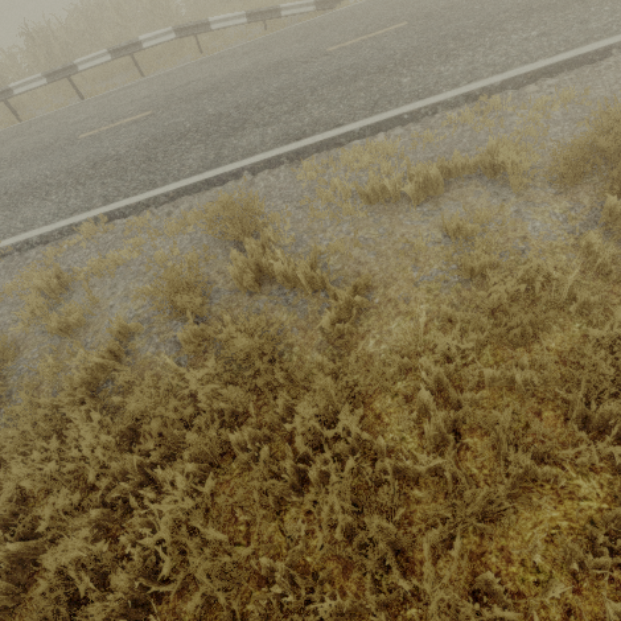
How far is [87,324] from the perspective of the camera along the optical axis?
5.46m

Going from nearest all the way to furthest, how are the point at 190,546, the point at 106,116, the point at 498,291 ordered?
the point at 190,546
the point at 498,291
the point at 106,116

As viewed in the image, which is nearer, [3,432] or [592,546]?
[592,546]

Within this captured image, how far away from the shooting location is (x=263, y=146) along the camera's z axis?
7.02 m

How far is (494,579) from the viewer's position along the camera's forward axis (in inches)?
93.1

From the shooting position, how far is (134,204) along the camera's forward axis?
23.2 ft

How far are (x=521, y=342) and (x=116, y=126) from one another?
964 centimetres

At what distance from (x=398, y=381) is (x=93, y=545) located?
2.83m

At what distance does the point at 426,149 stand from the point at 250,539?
17.0 ft

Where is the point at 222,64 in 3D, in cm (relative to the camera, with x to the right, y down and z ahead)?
(-217, -620, 1077)

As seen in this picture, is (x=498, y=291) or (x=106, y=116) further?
(x=106, y=116)

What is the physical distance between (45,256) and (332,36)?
7.66 m

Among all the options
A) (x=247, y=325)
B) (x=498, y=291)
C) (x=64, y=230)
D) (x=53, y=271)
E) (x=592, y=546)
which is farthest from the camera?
(x=64, y=230)

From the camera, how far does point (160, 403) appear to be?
4.22 metres

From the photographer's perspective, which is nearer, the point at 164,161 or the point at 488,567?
the point at 488,567

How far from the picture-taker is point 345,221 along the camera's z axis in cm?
528

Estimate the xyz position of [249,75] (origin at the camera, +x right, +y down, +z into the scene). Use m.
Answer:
(-1.32, -5.16, 9.37)

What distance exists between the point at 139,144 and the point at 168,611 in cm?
795

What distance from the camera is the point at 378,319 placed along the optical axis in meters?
4.21

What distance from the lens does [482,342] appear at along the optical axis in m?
3.65

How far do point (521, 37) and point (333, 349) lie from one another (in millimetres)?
6535

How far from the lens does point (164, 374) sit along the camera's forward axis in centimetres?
459

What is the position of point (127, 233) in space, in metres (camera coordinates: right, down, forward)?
(-2.76, -1.18, 6.65)
